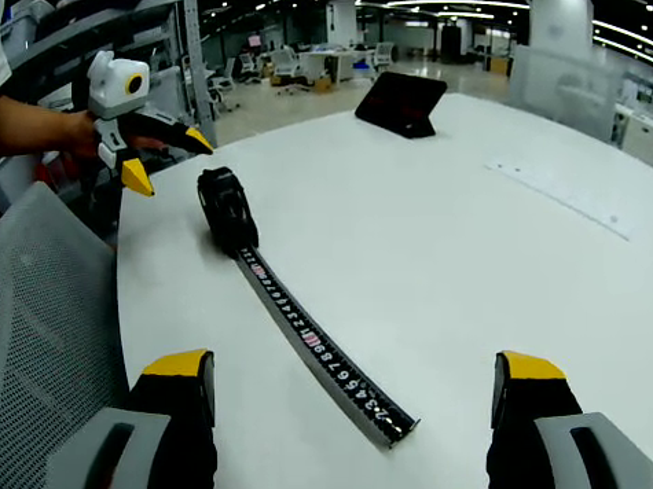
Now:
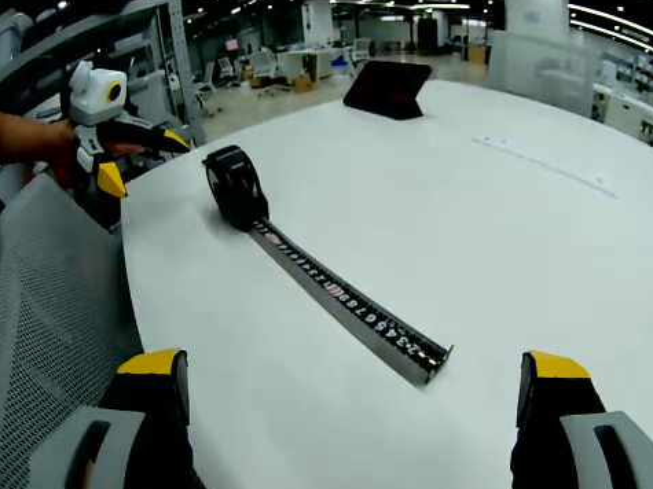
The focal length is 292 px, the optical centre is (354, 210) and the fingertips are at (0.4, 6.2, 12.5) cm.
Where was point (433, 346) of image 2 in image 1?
[401, 414]
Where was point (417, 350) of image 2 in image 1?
[385, 416]
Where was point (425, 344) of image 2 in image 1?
[394, 410]
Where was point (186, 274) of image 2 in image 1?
[172, 298]
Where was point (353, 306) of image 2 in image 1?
[328, 360]
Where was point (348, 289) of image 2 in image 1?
[325, 339]
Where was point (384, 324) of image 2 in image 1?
[355, 384]
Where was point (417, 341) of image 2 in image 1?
[386, 406]
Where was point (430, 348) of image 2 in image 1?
[399, 415]
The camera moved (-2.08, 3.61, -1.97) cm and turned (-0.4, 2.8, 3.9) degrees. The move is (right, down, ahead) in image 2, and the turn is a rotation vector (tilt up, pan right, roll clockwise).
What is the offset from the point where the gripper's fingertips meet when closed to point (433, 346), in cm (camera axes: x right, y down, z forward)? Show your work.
Same point in image 1: (401, 414)
Lens distortion: too large to triangulate
Estimated depth ≈ 17.3 cm
Right of the camera ≈ 5.2 cm
Down from the camera ≈ 9.0 cm
From the fingertips = (right, down, depth) - fingertips = (5.2, 9.0, 17.3) - (0.4, 6.2, 12.5) = (4.8, 2.8, 4.8) cm
Between the fingers? no
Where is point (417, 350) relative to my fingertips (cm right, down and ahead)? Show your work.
Same point in image 1: (385, 416)
Lens distortion: too large to triangulate
Estimated depth ≈ 17.4 cm
Right of the camera ≈ 4.2 cm
Down from the camera ≈ 9.3 cm
From the fingertips = (right, down, depth) - fingertips = (4.2, 9.3, 17.4) - (0.4, 6.2, 12.5) = (3.8, 3.1, 4.9) cm
Between the fingers? no
